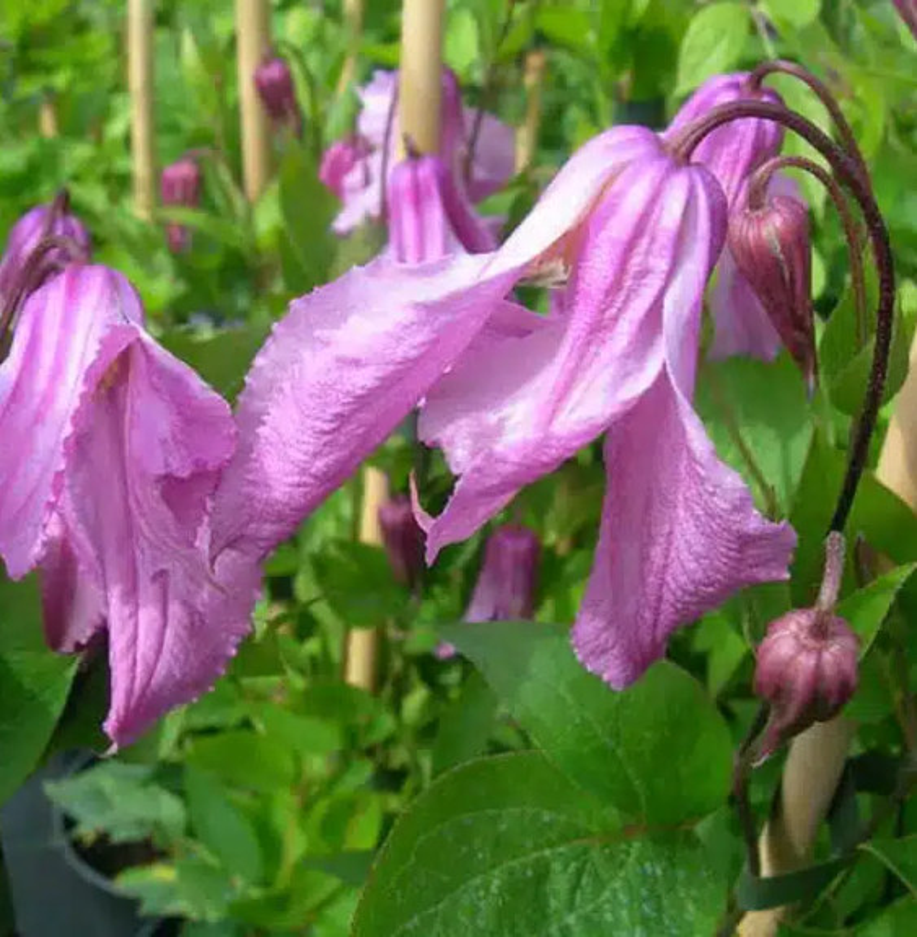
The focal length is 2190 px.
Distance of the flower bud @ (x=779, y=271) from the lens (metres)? ~0.230 metres
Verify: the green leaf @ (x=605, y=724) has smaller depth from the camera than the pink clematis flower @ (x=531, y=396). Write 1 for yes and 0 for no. 0
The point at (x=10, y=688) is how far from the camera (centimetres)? ~24.2 centimetres
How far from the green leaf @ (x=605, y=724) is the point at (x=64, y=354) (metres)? ~0.073 metres
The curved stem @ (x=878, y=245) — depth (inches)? ~8.3 inches
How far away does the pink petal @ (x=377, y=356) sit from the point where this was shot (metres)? ~0.192 metres
